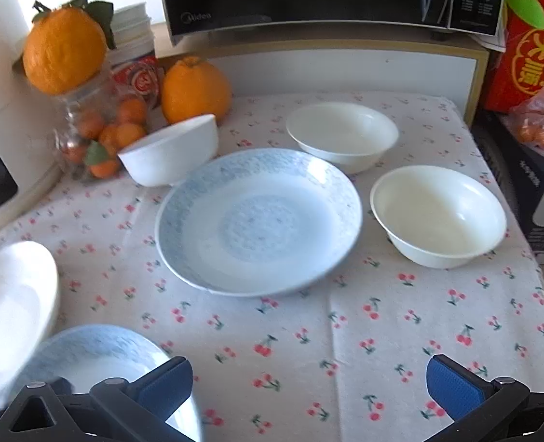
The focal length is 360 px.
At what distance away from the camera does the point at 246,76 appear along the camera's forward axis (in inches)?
20.70

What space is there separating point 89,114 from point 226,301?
284 millimetres

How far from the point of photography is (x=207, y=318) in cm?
27.2

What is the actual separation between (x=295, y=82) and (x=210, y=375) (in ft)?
1.447

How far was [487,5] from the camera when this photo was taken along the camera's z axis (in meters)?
0.361

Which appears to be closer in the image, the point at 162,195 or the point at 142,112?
the point at 162,195

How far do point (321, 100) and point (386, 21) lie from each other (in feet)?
0.491

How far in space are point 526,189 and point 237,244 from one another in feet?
1.794

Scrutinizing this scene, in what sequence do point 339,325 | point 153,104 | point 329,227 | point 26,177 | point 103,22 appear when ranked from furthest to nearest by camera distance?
point 153,104 > point 26,177 > point 103,22 > point 329,227 > point 339,325

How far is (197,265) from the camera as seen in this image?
302 millimetres

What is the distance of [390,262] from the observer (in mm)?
291

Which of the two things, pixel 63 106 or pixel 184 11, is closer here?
pixel 63 106

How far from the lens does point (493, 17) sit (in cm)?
37.1

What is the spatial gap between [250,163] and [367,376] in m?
0.239

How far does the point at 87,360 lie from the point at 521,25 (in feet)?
2.612

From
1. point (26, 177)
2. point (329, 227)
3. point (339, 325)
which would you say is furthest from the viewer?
point (26, 177)

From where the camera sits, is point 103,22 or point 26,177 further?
point 26,177

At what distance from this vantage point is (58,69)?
0.304m

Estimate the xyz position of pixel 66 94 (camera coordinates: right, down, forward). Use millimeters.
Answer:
(-234, -150, 346)

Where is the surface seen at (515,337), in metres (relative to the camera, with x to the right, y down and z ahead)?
(0.190, 0.086, 0.224)

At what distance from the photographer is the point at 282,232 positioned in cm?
31.8

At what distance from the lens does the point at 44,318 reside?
0.282 metres

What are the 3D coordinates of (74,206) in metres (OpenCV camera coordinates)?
(-0.240, -0.025, 0.393)
